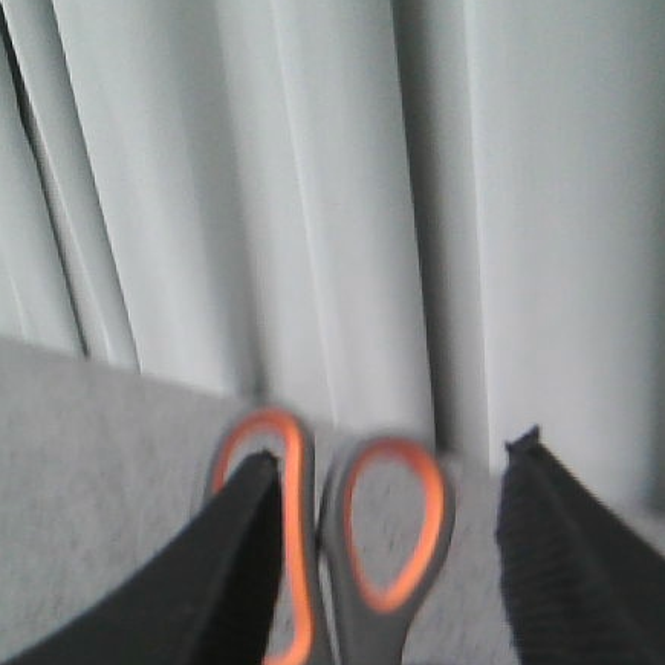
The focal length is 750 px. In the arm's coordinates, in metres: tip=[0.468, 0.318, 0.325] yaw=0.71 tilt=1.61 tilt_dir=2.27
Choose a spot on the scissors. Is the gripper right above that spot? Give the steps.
Scissors: pixel (370, 615)
Going straight down, the gripper lands: below the image
Offset right in the image: about -0.015 m
Offset up in the image: about 0.061 m
Image right, in the arm's axes = (cos(yaw), sin(yaw)) = (cos(0.71), sin(0.71)) = (0.758, 0.652)
Image up, in the arm's axes = (-sin(yaw), cos(yaw)) = (-0.652, 0.758)
Move = offset right * image right + offset up * image up = -0.015 * (0.758, 0.652) + 0.061 * (-0.652, 0.758) = (-0.051, 0.036) m
Goal = tip + move = (0.468, 0.318) + (-0.051, 0.036) = (0.417, 0.354) m
Length of the move = sqrt((-0.051)^2 + 0.036^2) = 0.062 m
Lined up (within 0.02 m)? 0.062 >= 0.02, so no
